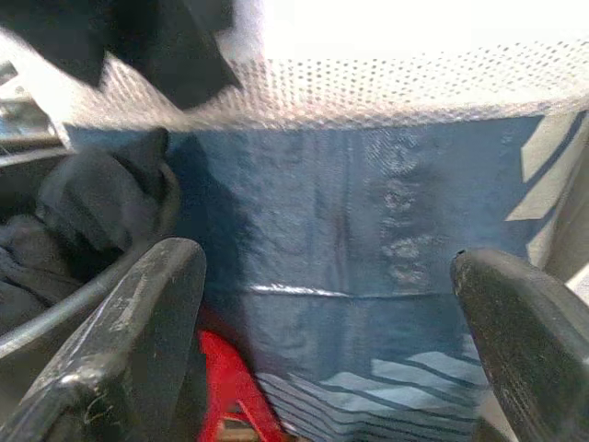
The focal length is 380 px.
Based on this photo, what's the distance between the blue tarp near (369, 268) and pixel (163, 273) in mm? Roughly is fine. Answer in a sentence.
A straight line from the blue tarp near (369, 268) to pixel (163, 273) would be 356 millimetres long.

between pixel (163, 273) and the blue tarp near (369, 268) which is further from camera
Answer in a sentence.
In this photo, of pixel (163, 273) and the blue tarp near (369, 268), the more distant one is the blue tarp near (369, 268).

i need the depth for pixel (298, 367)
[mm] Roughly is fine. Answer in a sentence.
Pixel (298, 367) sits 495 millimetres from the camera.

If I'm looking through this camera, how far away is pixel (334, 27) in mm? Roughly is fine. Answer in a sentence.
Pixel (334, 27) lies at roughly 266 millimetres from the camera.

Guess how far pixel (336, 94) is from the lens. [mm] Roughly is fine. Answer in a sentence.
The distance between the lens and pixel (336, 94) is 303 millimetres.

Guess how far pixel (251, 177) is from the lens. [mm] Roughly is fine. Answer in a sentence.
The z-distance from the camera to pixel (251, 177) is 362 millimetres.

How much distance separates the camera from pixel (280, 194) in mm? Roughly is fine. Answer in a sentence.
The range from the camera to pixel (280, 194) is 369 millimetres.

